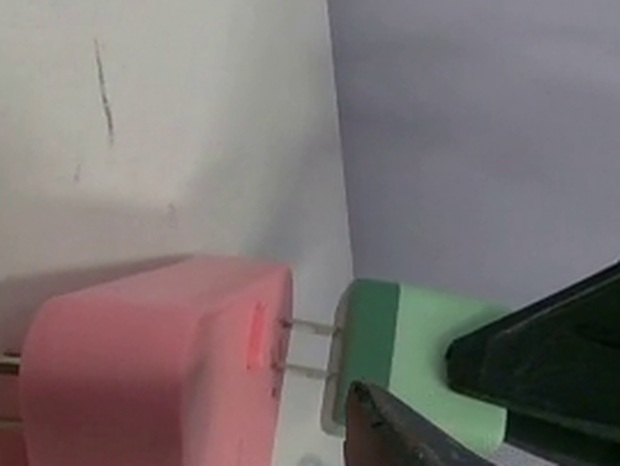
[request] Tell me: pixel (494, 421) or pixel (402, 441), which is nearer the camera?
[reply] Pixel (402, 441).
[request] What's the depth of pixel (602, 416) in this frame?
[reply] 9.3 in.
[request] So how far away from us is pixel (38, 455) in this picture?
[reply] 6.2 in.
[request] Camera-to-pixel (54, 118) range?
[reply] 8.3 in.
[request] Can you see whether pixel (473, 213) or pixel (176, 174) is farther from the camera?
[reply] Pixel (473, 213).
[request] Not the pixel distance, the real one: how far is pixel (494, 421) from pixel (54, 118)?
[reply] 5.3 in.
[request] Q: distance between pixel (602, 416) and pixel (473, 213)?
[reply] 12.3 in.
